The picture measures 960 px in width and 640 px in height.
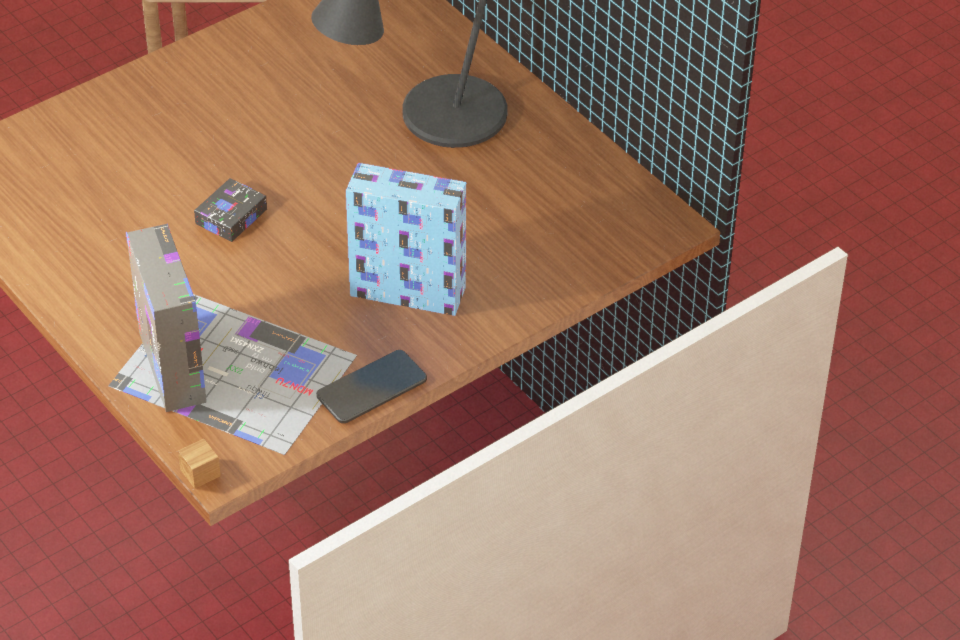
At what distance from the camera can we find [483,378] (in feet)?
14.960

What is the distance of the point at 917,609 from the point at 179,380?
56.87 inches

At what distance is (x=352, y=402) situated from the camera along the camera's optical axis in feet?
11.417

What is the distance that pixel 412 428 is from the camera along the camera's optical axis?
4473mm

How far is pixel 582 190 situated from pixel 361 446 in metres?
0.854

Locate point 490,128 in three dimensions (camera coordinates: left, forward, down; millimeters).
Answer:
(-16, 3871, -299)

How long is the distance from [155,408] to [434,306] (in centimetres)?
43.5

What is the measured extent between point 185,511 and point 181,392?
0.914 m

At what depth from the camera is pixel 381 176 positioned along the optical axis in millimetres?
3507

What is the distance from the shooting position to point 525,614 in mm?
3564

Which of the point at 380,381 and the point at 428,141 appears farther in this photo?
the point at 428,141

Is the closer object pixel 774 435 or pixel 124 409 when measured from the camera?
pixel 124 409

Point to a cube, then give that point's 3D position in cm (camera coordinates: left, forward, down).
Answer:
[199,463], at (38.0, 335.8, 19.5)

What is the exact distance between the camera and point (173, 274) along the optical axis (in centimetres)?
337.8

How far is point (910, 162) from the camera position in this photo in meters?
4.980

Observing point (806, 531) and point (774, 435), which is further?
point (806, 531)

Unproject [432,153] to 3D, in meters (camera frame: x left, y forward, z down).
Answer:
(0.074, 3.857, -0.259)

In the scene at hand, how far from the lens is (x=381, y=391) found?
349.5 centimetres
